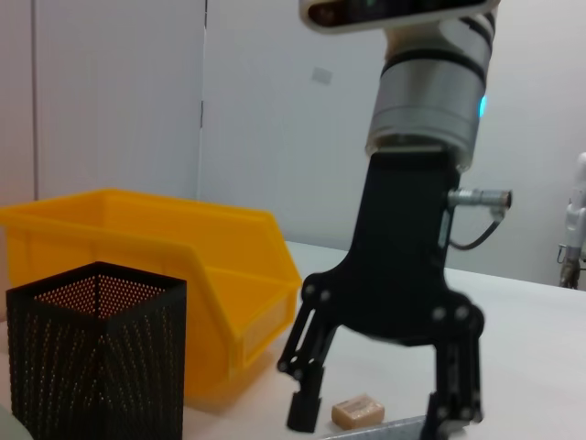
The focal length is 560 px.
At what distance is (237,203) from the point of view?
36.03 inches

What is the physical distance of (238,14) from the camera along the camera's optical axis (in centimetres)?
86.3

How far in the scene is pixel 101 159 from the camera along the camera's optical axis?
0.646 m

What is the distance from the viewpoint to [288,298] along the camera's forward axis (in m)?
0.479

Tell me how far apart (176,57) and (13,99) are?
0.334 meters

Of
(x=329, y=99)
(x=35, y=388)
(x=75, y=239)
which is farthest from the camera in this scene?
(x=329, y=99)

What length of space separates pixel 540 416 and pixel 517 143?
2.240 metres

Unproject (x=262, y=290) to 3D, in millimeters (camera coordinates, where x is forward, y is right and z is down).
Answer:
(500, -22, 61)

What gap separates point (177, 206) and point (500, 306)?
392mm

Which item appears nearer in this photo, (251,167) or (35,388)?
(35,388)

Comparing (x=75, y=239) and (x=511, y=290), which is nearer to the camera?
(x=75, y=239)

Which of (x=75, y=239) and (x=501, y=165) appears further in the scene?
(x=501, y=165)

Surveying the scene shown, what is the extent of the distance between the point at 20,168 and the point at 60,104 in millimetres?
83

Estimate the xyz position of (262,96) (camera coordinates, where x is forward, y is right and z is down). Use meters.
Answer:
(0.875, -0.039, -0.197)

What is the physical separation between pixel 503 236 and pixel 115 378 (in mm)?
2484

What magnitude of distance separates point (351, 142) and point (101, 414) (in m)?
0.632

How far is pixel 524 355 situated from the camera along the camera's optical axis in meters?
0.530

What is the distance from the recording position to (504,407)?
0.434 meters

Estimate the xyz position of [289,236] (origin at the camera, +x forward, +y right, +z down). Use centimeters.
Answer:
(90.1, 0.5, 2.2)

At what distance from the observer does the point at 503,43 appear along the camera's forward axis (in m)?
2.392

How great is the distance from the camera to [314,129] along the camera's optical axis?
0.861 meters

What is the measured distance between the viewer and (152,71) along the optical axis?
738mm

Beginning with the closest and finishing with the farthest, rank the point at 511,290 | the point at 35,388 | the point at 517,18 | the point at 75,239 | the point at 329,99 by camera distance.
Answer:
the point at 35,388, the point at 75,239, the point at 511,290, the point at 329,99, the point at 517,18
